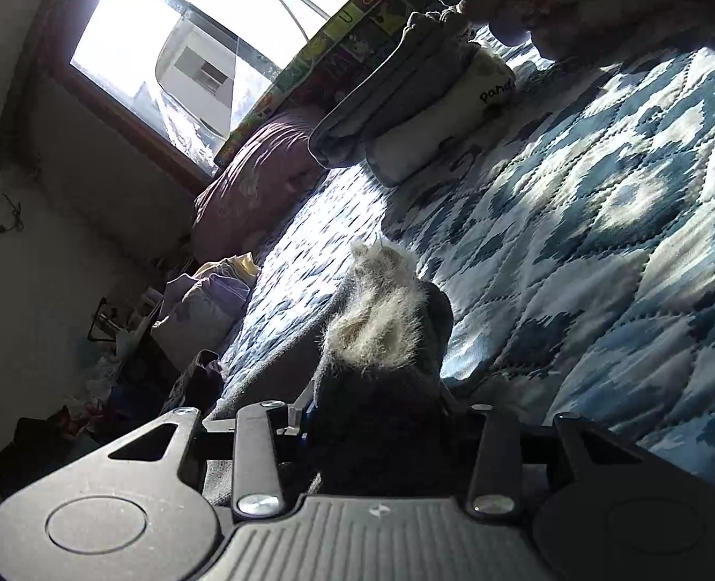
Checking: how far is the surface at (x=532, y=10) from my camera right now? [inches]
about 11.9 in
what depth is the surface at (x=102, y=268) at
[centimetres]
about 209.3 cm
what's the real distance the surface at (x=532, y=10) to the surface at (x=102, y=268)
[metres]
about 2.505 m
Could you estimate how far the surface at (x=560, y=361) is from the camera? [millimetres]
about 141 mm
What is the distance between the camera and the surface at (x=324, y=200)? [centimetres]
about 89.1 cm
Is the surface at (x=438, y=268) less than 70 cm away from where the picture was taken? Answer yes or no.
yes
